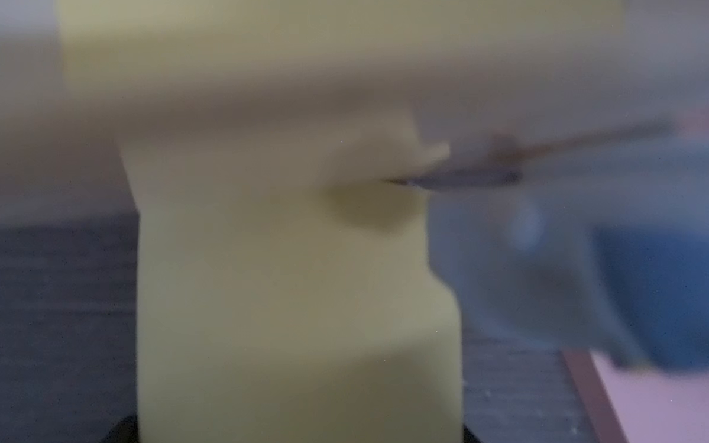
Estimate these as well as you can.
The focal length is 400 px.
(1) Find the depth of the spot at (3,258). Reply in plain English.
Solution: The distance between the camera and the spot at (3,258) comes out to 83 millimetres.
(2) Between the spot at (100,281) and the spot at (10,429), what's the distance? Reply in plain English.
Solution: Between the spot at (100,281) and the spot at (10,429), the distance is 37 millimetres.
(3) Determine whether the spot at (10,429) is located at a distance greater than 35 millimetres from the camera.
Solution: yes
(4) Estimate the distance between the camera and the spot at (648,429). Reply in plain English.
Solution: The depth of the spot at (648,429) is 111 millimetres.
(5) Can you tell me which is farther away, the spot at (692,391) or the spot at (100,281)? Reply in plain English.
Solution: Depth comparison of the spot at (692,391) and the spot at (100,281): the farther is the spot at (692,391).
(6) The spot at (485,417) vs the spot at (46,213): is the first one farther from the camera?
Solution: yes
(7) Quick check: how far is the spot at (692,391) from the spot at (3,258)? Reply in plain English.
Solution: The vector from the spot at (692,391) to the spot at (3,258) has a length of 172 millimetres.
